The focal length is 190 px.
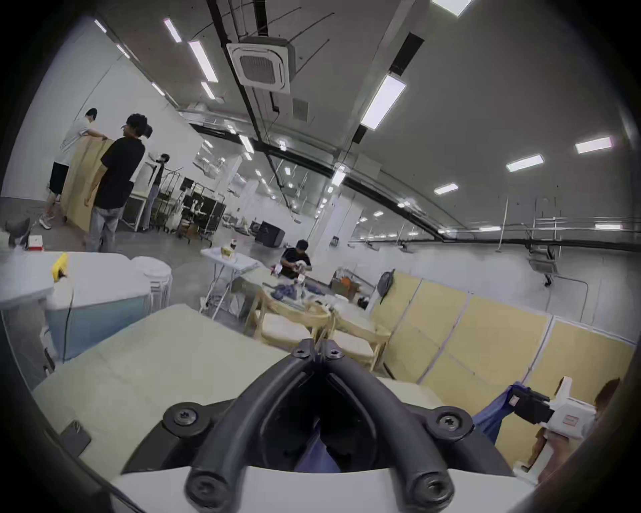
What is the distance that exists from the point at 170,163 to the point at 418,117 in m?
6.970

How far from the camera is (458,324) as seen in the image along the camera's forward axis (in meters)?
1.552

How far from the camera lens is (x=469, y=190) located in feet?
16.620

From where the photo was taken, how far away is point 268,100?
16.713 ft

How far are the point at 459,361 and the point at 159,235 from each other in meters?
5.651

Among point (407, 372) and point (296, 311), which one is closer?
point (296, 311)

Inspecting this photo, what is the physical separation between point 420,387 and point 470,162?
5852mm

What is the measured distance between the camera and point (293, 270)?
10.617ft

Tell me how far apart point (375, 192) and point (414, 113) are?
3170mm

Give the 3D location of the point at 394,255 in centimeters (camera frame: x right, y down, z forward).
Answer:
(355.6, -9.5, 876.2)

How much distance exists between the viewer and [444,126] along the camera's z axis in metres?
3.338

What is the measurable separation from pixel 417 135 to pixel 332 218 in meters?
4.076

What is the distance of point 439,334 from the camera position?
173.6 cm

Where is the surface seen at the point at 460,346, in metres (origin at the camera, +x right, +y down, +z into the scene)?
(1.359, 0.864, 1.387)

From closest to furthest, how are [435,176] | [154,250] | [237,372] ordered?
[237,372] → [154,250] → [435,176]

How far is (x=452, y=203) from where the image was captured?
21.459 ft

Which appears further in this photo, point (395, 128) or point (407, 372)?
point (395, 128)

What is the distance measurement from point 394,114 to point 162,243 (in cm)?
641.5

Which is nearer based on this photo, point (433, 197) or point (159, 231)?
point (159, 231)

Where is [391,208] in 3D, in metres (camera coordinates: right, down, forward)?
(2.639, -1.819, 6.589)

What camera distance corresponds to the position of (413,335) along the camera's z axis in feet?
7.038

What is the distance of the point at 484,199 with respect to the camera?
4915 mm

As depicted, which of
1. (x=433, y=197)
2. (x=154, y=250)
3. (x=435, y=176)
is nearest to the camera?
(x=154, y=250)
